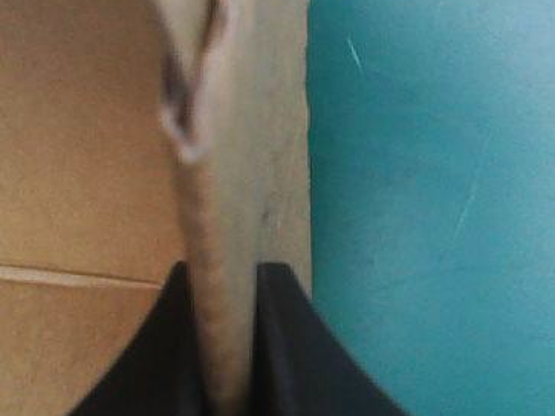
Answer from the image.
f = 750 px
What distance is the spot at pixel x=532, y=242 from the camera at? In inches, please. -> Approx. 9.1 inches
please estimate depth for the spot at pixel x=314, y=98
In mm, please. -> Approx. 233 millimetres
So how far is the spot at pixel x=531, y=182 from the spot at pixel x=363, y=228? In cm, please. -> Approx. 5.0 centimetres
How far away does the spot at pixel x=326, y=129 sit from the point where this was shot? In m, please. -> Approx. 0.234 metres
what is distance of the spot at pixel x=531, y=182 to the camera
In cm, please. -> Approx. 22.7 centimetres
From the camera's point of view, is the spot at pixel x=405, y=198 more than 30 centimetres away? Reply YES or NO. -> NO
